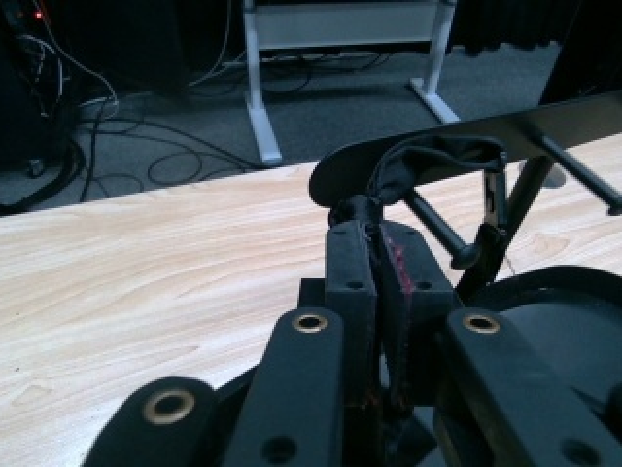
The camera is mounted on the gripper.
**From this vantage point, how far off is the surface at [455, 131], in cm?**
12.0 cm

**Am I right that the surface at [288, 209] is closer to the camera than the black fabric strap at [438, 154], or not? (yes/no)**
No

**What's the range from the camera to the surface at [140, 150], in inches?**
59.9 in

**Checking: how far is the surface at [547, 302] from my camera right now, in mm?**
320 mm

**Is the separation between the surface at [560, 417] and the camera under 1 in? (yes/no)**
No

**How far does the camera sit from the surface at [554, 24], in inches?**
84.0 in

